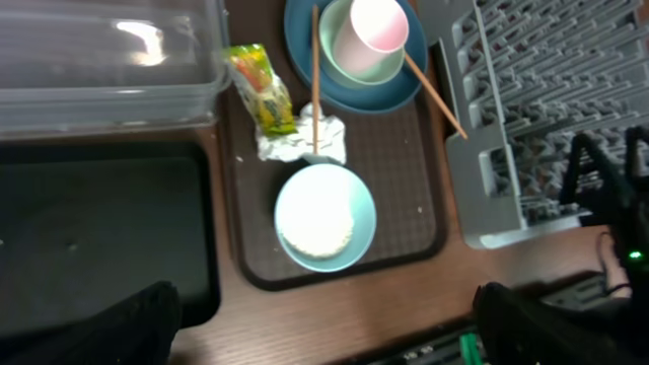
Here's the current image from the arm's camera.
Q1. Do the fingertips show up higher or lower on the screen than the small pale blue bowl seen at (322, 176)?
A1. Lower.

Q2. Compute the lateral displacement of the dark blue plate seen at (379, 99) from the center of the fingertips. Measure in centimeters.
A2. Right 7.0 centimeters.

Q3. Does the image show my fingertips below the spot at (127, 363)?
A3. No.

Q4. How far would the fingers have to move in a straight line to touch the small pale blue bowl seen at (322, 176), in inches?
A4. Approximately 11.8 inches.

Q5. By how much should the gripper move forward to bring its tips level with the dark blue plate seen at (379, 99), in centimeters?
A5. Approximately 37.1 centimeters.

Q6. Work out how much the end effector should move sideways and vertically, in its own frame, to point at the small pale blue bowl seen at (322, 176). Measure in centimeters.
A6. Left 0.5 centimeters / down 9.3 centimeters.

